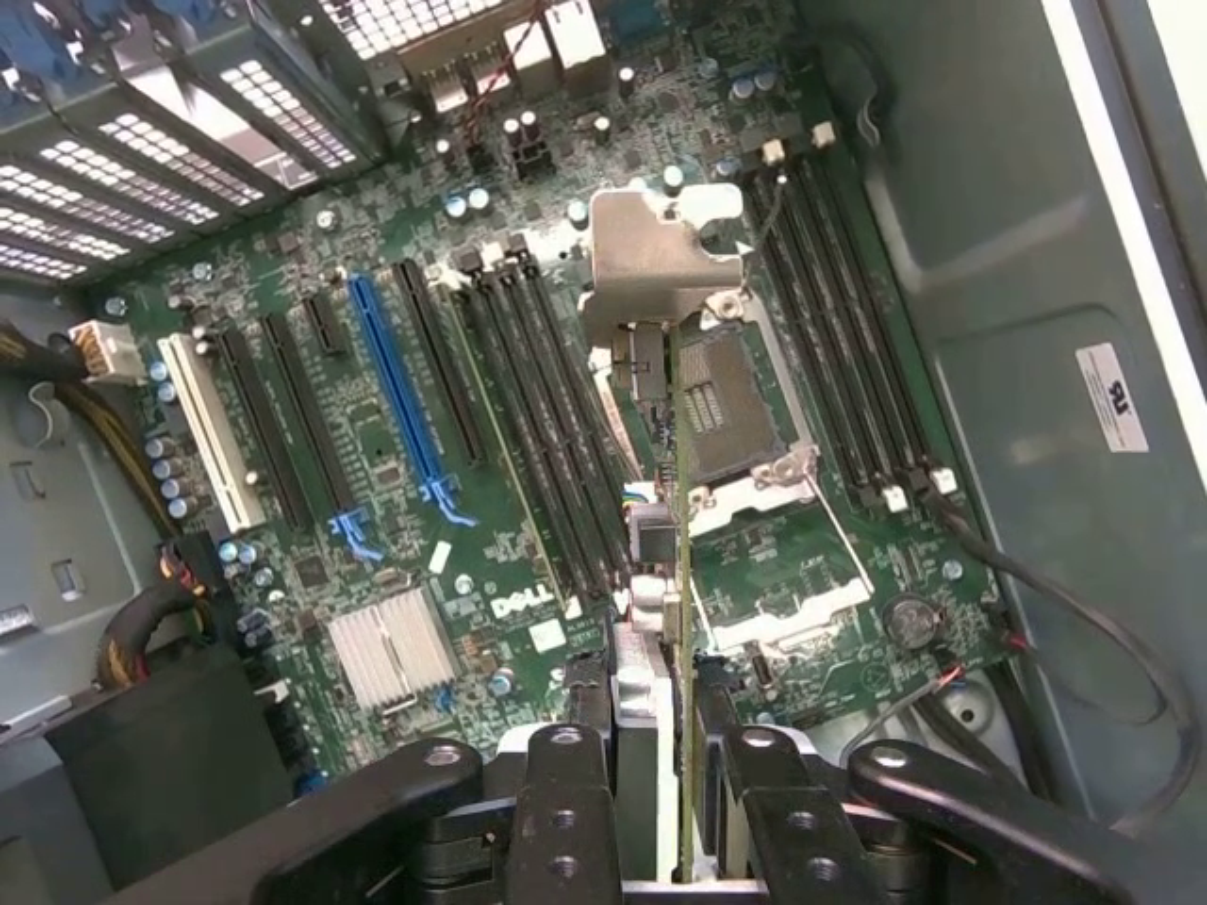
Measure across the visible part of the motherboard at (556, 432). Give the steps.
Physical span ≈ 30.8 cm
Edge pixels: (213, 542), (908, 320)
Apparent span = sqrt((908 - 213)^2 + (542 - 320)^2) = 730 px
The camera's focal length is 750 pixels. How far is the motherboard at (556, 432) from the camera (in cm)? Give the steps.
Depth = focal length * physical span / apparent span = 750 * 30.8 / 730 = 31.6 cm
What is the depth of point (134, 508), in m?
0.311
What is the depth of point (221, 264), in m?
0.315
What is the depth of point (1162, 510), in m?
0.191
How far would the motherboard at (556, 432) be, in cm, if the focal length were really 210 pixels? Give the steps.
Depth = focal length * physical span / apparent span = 210 * 30.8 / 730 = 8.9 cm
